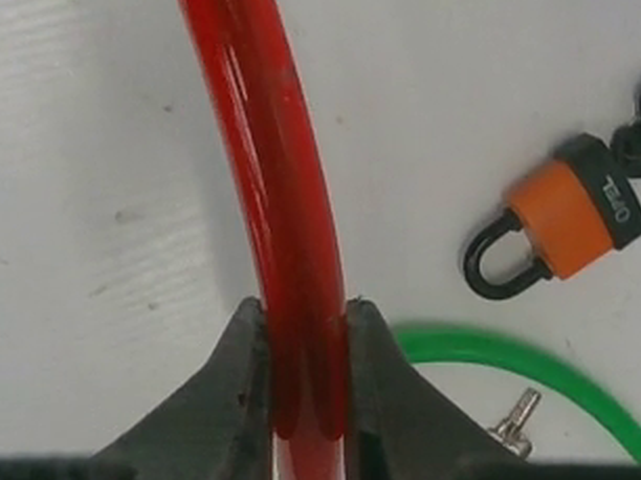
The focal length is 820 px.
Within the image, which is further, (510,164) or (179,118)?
(510,164)

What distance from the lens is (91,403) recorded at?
31.3cm

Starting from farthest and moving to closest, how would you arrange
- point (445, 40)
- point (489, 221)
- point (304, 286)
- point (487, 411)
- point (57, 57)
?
1. point (487, 411)
2. point (489, 221)
3. point (445, 40)
4. point (57, 57)
5. point (304, 286)

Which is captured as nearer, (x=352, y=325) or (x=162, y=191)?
(x=352, y=325)

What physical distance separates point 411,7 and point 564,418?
19.2 cm

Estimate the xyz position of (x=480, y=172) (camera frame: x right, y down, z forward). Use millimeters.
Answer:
(64, -27, 323)

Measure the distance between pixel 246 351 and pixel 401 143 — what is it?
21.1 cm

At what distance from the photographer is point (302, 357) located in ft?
0.392

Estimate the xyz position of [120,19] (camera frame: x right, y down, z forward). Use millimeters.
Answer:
(-69, -76, 279)

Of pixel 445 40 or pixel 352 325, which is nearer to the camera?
pixel 352 325

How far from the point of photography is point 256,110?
4.35 inches

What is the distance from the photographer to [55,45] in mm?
277

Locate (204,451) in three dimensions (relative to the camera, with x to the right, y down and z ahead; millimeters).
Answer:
(-11, 20, 79)

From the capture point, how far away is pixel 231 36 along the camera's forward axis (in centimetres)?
10.8

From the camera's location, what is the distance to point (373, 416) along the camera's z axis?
0.091 m

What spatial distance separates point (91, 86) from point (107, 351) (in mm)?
99

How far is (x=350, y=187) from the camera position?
0.313 metres

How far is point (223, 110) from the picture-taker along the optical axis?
11.2 cm

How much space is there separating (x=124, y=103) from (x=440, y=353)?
0.156 metres

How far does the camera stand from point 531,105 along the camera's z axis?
32.1 centimetres

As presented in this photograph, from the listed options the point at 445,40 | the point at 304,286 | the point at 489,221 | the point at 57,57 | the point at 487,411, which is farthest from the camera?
the point at 487,411

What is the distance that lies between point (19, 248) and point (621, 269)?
244 millimetres

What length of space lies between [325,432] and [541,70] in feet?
0.768
